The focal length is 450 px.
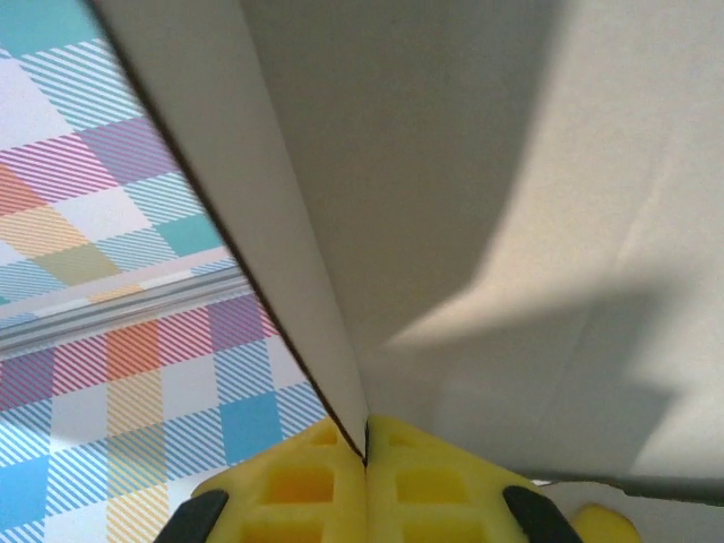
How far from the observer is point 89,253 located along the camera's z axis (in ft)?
2.081

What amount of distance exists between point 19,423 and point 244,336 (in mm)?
371

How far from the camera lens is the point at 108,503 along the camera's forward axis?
0.626m

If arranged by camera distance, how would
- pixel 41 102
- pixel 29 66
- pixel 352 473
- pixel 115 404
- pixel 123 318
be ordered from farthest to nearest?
pixel 123 318
pixel 115 404
pixel 41 102
pixel 29 66
pixel 352 473

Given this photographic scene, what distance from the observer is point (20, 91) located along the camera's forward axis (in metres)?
0.418

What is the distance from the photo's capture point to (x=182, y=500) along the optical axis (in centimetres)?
62.1

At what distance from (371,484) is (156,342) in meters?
0.753

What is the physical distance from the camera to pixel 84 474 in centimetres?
64.7

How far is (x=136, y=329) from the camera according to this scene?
74.7 centimetres

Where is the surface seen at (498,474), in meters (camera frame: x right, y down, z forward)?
(0.021, 0.030, 0.067)

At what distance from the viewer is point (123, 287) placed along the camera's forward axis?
726 mm

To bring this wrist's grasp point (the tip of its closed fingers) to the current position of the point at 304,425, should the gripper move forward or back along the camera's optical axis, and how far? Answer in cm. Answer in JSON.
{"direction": "forward", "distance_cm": 56.4}

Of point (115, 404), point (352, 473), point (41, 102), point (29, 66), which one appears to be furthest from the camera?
point (115, 404)

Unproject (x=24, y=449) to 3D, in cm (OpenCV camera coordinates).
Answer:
(-50.6, 26.9, 67.0)

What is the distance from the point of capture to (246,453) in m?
0.645

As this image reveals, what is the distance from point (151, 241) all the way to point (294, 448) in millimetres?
647

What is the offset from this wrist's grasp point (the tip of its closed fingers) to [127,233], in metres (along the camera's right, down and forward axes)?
(-0.323, -0.090, 0.526)

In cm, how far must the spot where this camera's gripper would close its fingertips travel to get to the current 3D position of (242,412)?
63.1

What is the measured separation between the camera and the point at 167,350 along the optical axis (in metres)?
0.728

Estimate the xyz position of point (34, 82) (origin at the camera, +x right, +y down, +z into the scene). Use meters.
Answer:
(-0.303, -0.180, 0.414)

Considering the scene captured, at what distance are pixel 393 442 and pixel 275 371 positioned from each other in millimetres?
645

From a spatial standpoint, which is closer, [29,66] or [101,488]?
[29,66]

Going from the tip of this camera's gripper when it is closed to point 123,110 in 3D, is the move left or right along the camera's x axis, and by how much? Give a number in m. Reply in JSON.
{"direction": "left", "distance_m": 0.245}

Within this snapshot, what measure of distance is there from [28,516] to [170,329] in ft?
1.036

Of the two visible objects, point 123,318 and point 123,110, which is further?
point 123,318

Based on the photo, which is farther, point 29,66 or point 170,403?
point 170,403

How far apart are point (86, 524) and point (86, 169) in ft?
1.602
